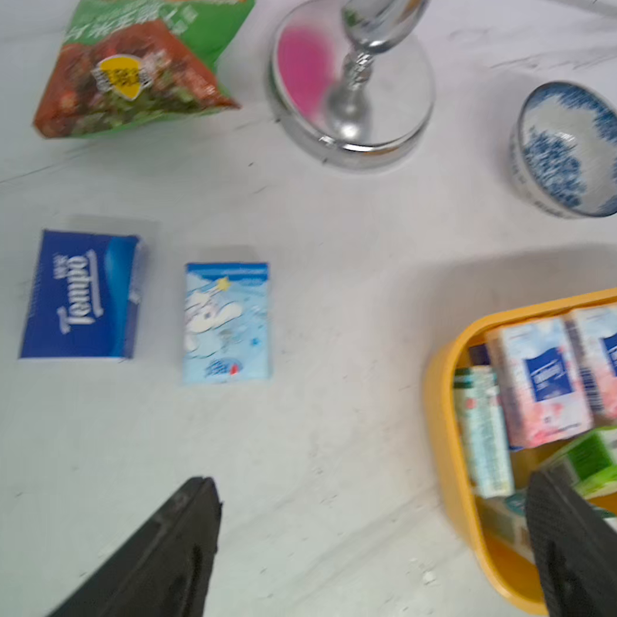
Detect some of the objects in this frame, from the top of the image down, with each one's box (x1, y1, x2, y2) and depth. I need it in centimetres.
dark blue tissue pack: [20, 230, 146, 359]; 23.0 cm
light blue tissue pack: [183, 262, 271, 384]; 24.6 cm

